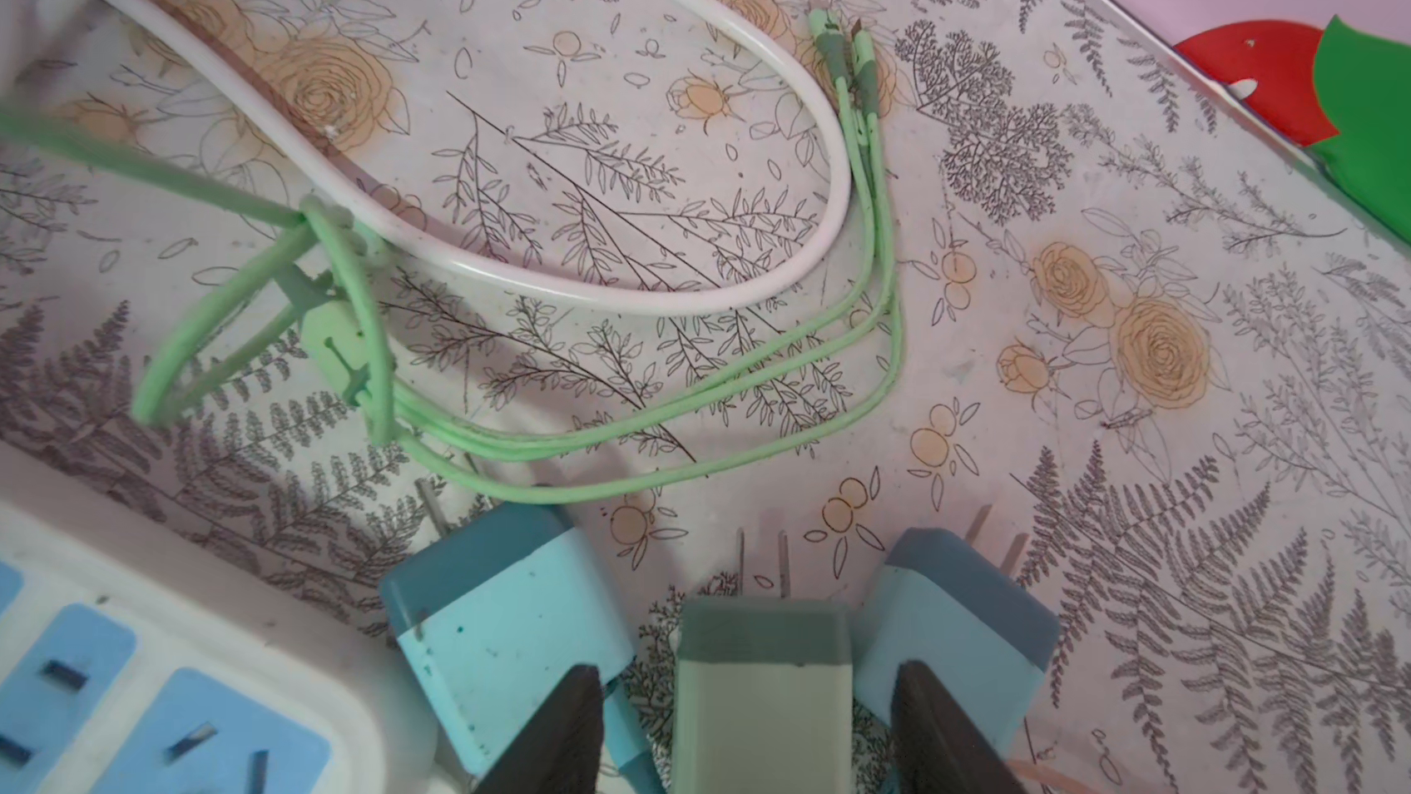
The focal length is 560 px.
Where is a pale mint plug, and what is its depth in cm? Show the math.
Pixel: (764, 725)
Endpoints: (674, 719), (851, 719)
Apparent size = 851 - 674 = 177 px
True size ~ 4.0 cm
Distance from the camera = focal length * true size / apparent size = 560 * 4.0 / 177 = 12.7 cm
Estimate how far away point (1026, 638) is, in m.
0.14
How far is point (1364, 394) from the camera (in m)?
0.21
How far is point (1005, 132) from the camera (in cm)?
21.4
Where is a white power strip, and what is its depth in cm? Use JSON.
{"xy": [218, 673], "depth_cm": 11.0}
